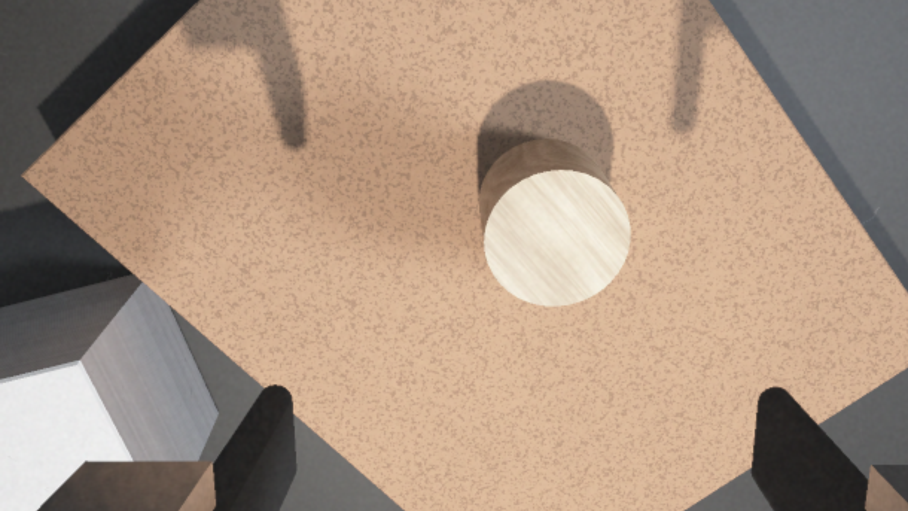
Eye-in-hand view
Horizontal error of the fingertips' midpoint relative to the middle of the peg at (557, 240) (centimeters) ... 2.0 centimeters
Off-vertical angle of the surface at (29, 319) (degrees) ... 0°
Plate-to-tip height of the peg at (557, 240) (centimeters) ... 2.5 centimeters
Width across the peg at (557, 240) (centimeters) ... 3.2 centimeters
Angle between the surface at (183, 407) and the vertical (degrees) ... 0°
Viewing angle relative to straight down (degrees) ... 24°
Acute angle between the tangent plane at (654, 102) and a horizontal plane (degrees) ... 0°
